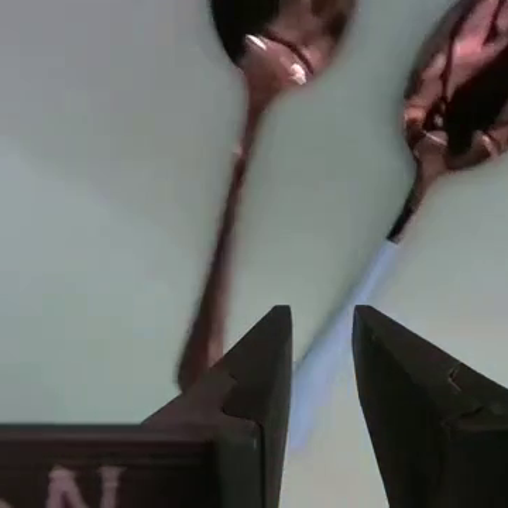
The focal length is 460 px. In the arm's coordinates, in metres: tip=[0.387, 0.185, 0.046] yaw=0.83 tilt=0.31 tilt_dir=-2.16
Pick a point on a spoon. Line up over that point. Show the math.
Spoon: at (496, 61)
Where the gripper would land: (361, 257)
Error right in the image: about 0.030 m
Error up in the image: about 0.059 m
Image right, in the arm's axes = (cos(yaw), sin(yaw)) = (cos(0.83), sin(0.83)) = (0.675, 0.738)
Image up, in the arm's axes = (-sin(yaw), cos(yaw)) = (-0.738, 0.675)
Move = error right * image right + error up * image up = 0.030 * (0.675, 0.738) + 0.059 * (-0.738, 0.675) = (-0.023, 0.062) m
Goal = tip + move = (0.387, 0.185) + (-0.023, 0.062) = (0.364, 0.247) m
Length of the move = sqrt((-0.023)^2 + 0.062^2) = 0.066 m
Lined up before moving (within 0.02 m)? 0.066 >= 0.02, so no
